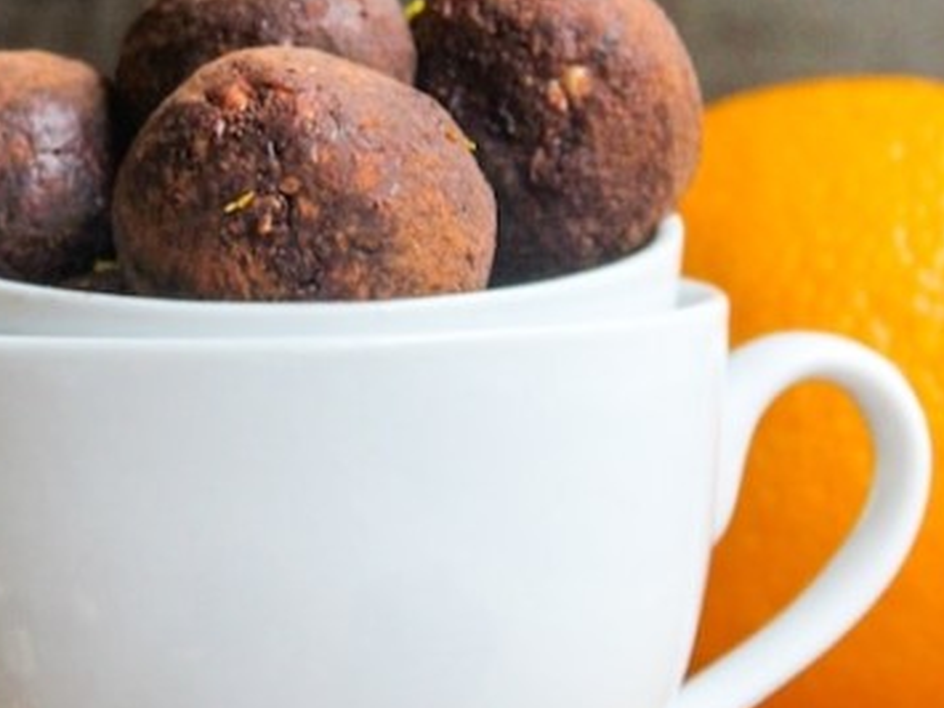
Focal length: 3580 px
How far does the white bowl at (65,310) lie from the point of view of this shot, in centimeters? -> About 36.8 cm.
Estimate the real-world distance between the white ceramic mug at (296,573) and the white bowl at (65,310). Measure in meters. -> About 0.036 m.
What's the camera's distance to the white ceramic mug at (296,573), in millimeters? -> About 362 mm.
